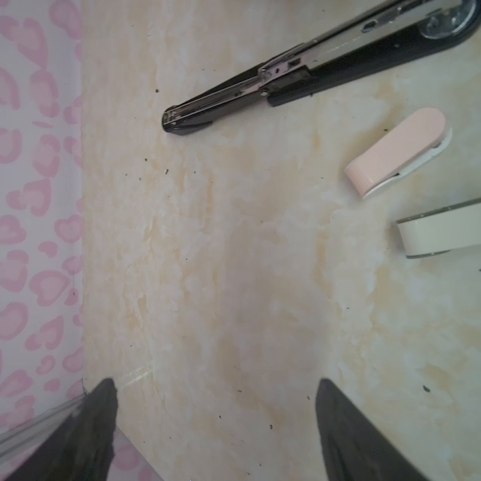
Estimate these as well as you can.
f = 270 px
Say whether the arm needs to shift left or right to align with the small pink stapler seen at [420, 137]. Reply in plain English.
To line up with the small pink stapler seen at [420, 137], the gripper must shift right.

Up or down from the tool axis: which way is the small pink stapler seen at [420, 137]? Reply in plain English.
To aim directly at the small pink stapler seen at [420, 137], the end effector must shift, in its own frame, up.

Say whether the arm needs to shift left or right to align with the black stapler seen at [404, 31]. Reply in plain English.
To line up with the black stapler seen at [404, 31], the gripper must shift right.

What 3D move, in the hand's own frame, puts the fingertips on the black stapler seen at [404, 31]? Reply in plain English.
In the end effector's own frame, reaching the black stapler seen at [404, 31] takes a move of 13.6 cm right, 12.6 cm up and 16.6 cm forward.

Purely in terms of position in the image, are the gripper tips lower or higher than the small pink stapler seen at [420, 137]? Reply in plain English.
The gripper tips are lower in the image.

